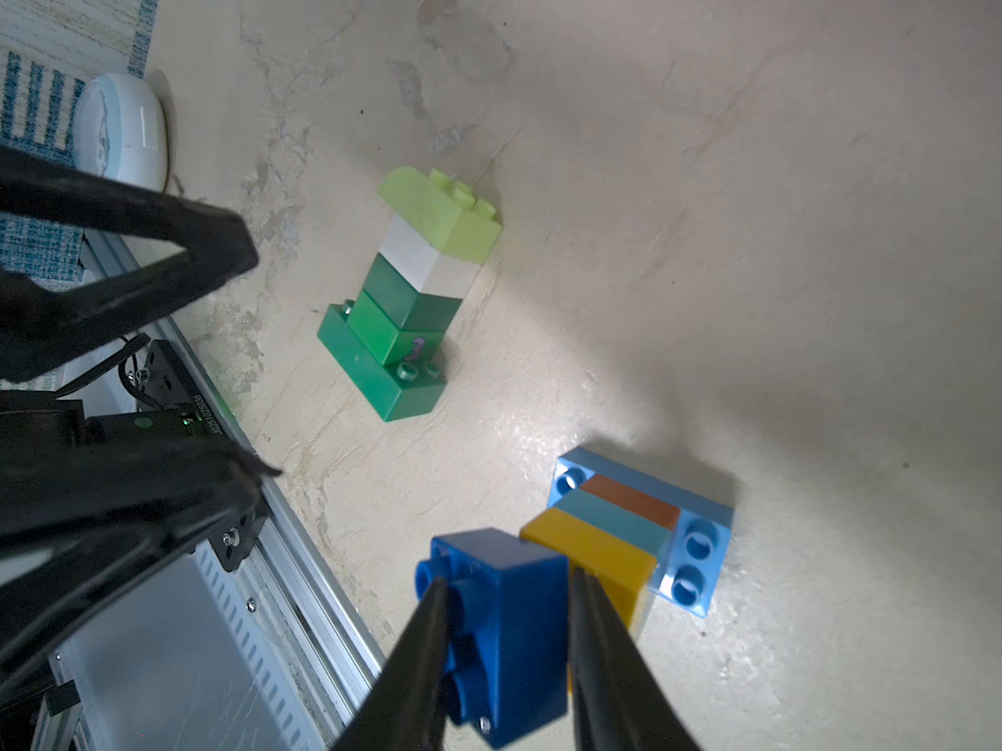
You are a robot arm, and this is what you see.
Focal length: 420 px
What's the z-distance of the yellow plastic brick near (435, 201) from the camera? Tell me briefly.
From the lens, the yellow plastic brick near (435, 201) is about 0.17 m away.
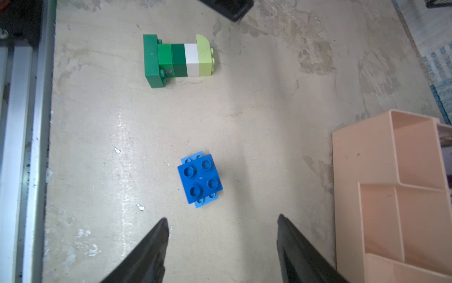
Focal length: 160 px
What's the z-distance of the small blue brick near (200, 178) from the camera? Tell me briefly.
From the lens, the small blue brick near (200, 178) is about 0.14 m away.
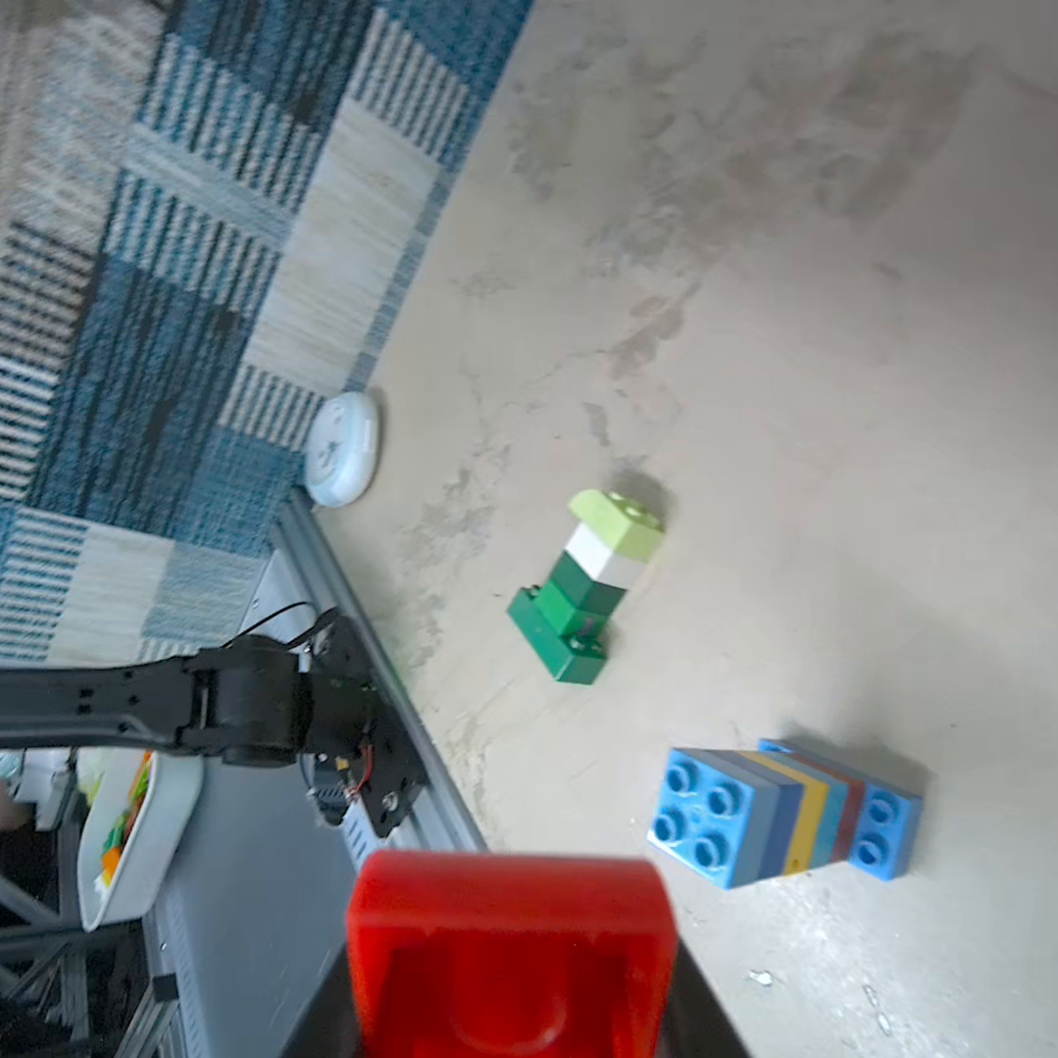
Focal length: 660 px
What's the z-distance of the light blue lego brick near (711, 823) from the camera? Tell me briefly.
From the lens, the light blue lego brick near (711, 823) is about 0.21 m away.
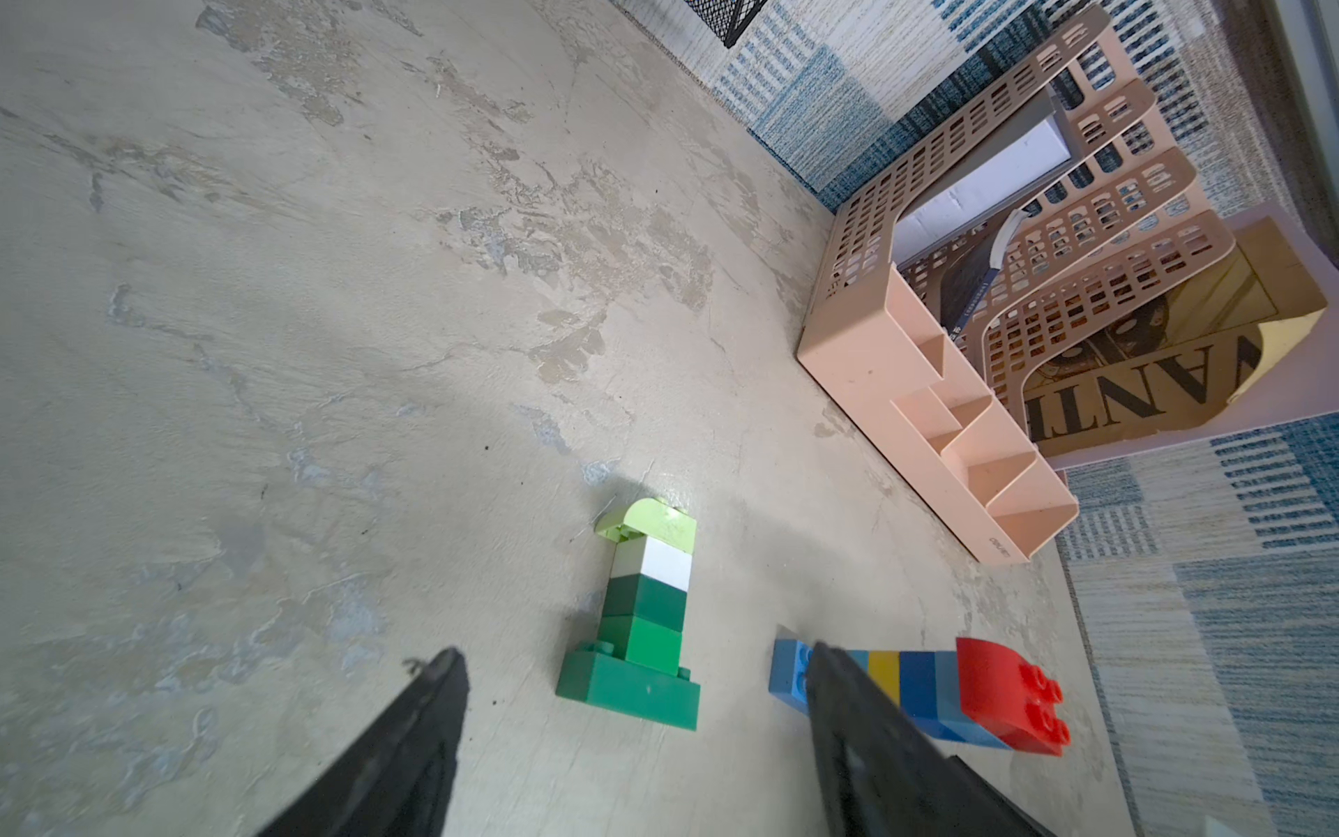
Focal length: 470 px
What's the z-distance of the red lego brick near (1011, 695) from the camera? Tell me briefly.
From the lens, the red lego brick near (1011, 695) is about 0.21 m away.
